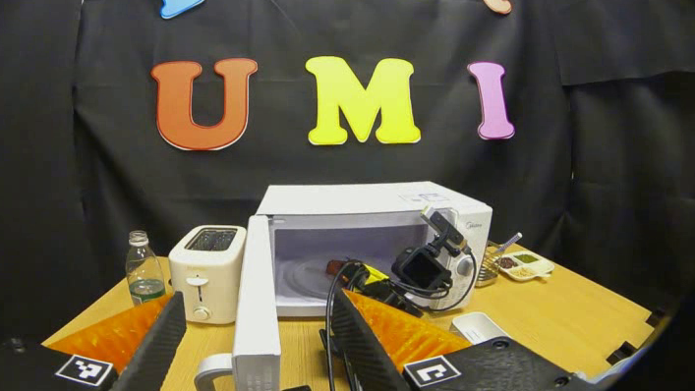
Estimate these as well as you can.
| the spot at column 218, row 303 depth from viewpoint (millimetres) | 464 |
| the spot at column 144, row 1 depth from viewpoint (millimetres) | 626 |
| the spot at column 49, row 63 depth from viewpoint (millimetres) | 461 |
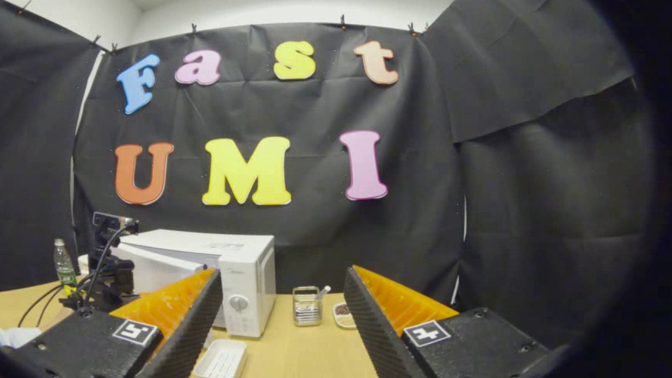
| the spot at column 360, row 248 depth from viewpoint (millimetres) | 932 |
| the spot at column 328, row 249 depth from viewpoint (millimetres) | 917 |
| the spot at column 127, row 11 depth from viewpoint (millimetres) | 1008 |
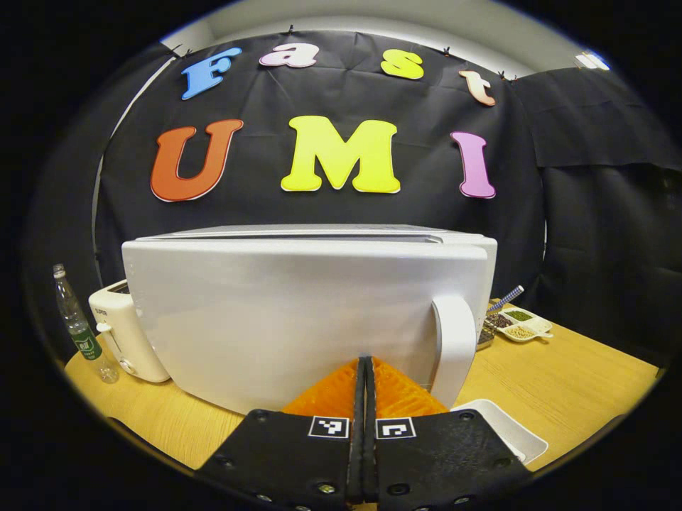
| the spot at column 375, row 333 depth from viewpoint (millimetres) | 137 |
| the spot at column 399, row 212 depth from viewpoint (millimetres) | 629 |
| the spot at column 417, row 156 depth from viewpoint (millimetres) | 615 |
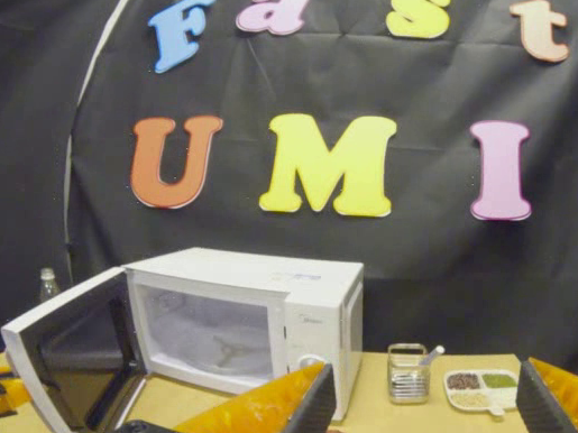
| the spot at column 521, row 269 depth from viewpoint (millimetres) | 766 |
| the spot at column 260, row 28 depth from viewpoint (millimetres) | 1010 |
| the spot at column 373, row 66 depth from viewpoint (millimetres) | 916 |
